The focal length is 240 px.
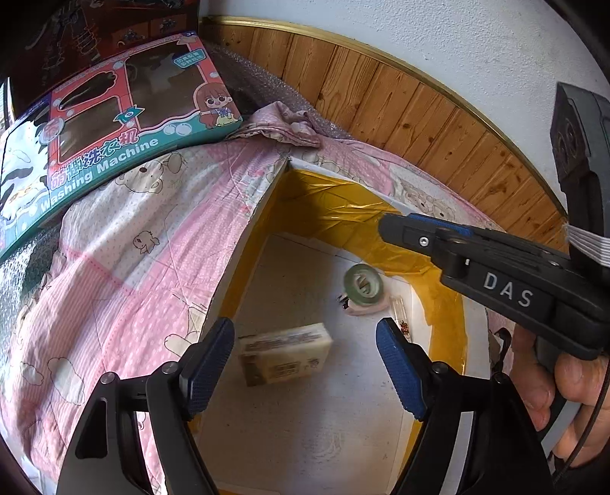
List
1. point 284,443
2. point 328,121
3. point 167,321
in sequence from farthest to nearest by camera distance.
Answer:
point 328,121 → point 167,321 → point 284,443

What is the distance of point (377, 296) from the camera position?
27.6 cm

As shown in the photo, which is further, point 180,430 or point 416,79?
point 416,79

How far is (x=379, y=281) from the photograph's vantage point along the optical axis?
290 mm

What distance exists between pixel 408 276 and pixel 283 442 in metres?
0.26

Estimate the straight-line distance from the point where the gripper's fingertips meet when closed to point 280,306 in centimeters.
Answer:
12.8

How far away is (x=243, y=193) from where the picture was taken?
12.95 inches

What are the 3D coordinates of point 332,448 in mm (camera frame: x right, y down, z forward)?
(29, 200, 185)

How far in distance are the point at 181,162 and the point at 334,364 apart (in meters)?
0.33

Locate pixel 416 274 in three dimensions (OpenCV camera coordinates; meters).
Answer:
(0.154, 0.023, 0.297)

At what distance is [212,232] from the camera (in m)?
0.28

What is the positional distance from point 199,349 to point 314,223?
0.21 metres

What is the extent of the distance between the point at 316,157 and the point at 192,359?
418mm

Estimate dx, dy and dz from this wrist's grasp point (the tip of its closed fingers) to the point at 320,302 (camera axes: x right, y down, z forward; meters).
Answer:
(0.019, 0.017, 0.140)

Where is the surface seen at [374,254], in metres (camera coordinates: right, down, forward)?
(0.089, -0.004, 0.290)

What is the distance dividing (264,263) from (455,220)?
46.1 cm

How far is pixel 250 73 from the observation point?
38.6 centimetres

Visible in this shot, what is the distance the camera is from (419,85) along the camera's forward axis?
1.109 feet

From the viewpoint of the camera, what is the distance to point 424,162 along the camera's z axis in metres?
0.48

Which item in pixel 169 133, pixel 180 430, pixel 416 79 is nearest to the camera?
pixel 180 430

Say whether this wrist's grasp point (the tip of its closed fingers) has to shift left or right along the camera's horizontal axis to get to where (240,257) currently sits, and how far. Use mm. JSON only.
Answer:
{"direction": "left", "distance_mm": 48}

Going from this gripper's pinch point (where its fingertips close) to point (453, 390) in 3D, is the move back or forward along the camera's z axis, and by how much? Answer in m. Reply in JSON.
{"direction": "back", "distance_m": 0.072}

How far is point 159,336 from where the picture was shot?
0.20m

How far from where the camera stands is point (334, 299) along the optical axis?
277mm

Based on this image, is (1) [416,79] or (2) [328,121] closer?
(1) [416,79]

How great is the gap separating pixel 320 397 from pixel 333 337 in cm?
7.0
